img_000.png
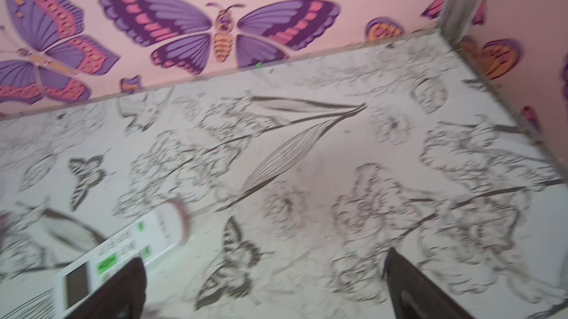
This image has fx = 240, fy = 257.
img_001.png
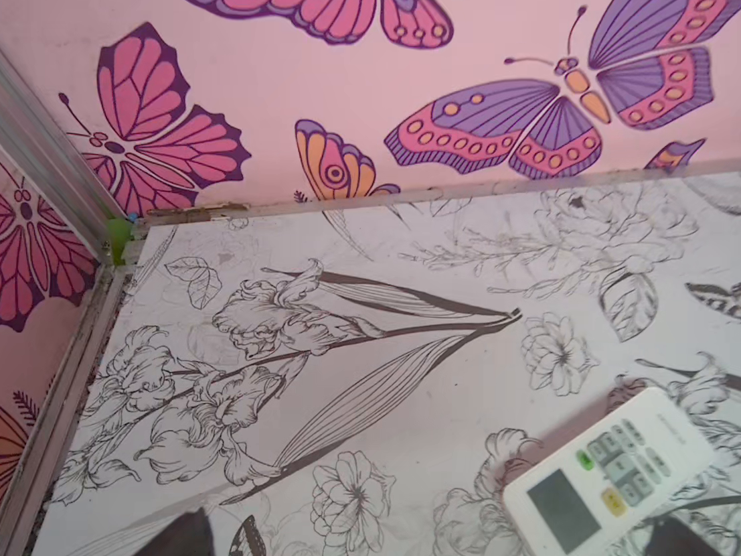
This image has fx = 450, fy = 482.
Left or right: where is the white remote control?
right
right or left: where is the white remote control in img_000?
left
